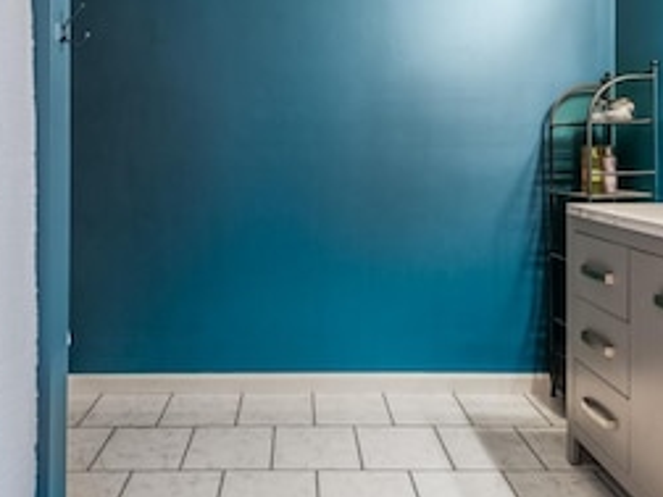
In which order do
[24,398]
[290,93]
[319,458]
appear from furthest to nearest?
[290,93], [319,458], [24,398]

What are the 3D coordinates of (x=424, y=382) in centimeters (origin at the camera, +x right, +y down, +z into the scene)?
(38, 53, 317)

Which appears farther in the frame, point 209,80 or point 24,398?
point 209,80

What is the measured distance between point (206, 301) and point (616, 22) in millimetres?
2075

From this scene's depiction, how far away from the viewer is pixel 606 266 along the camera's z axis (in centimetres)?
216

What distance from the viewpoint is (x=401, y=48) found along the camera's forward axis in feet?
9.81

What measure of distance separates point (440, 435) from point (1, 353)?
1.69m

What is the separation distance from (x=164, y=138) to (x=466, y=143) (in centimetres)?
127

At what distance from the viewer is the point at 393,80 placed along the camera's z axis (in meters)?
3.01

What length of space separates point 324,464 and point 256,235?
3.26 ft

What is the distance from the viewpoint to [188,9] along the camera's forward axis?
292 centimetres

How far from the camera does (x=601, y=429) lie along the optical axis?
7.40 feet

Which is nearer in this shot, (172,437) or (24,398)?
(24,398)

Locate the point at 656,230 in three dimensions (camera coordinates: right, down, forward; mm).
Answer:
(784, -57, 1829)

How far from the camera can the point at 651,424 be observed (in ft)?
6.38

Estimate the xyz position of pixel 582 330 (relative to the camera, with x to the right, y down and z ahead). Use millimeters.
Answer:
(769, 234, 2363)

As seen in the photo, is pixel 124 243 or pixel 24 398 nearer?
pixel 24 398

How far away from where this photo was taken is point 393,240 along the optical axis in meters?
3.10

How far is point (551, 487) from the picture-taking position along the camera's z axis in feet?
7.80

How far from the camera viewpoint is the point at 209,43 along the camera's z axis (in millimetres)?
2952

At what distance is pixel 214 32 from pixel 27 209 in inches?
61.7

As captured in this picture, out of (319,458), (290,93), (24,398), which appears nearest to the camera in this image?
(24,398)

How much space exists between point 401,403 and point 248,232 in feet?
3.03
